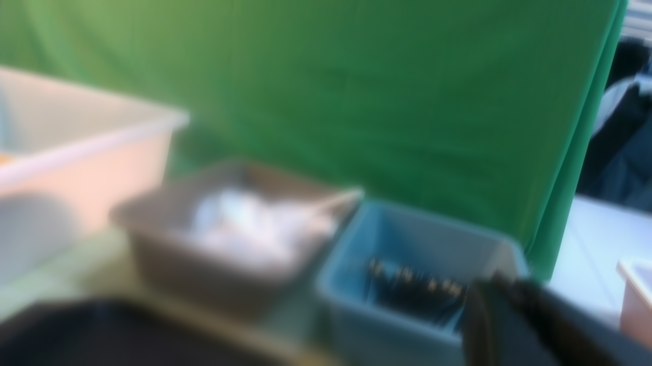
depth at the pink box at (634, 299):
64.3 centimeters
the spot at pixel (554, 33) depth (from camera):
60.8 centimeters
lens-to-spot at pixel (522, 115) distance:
65.8 centimeters
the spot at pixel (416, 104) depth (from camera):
69.9 centimeters
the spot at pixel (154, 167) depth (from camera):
70.4 centimeters
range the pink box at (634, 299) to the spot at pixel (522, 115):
29.9 centimeters
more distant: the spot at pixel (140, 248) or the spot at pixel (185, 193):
the spot at pixel (185, 193)
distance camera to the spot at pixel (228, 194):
68.6 centimeters
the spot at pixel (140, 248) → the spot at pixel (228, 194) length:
19.8 centimeters
